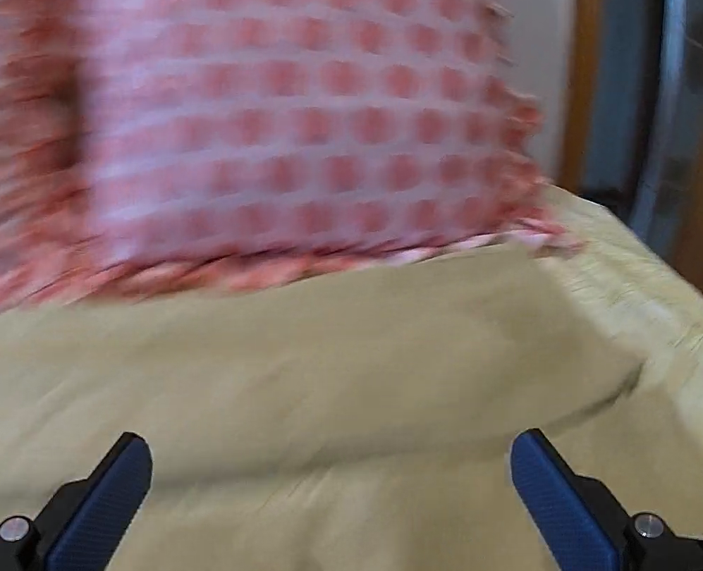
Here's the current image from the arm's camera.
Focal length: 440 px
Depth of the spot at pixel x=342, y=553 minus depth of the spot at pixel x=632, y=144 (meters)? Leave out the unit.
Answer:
-1.925
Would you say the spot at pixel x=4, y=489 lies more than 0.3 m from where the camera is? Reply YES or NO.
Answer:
NO
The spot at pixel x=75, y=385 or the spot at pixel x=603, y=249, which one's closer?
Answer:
spot at pixel x=75, y=385
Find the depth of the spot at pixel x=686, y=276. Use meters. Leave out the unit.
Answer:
1.189
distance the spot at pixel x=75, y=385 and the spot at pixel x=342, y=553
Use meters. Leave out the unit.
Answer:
0.180
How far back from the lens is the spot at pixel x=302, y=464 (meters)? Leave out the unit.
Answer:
0.198
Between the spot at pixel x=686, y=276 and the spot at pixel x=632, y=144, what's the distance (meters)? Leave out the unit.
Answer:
1.307
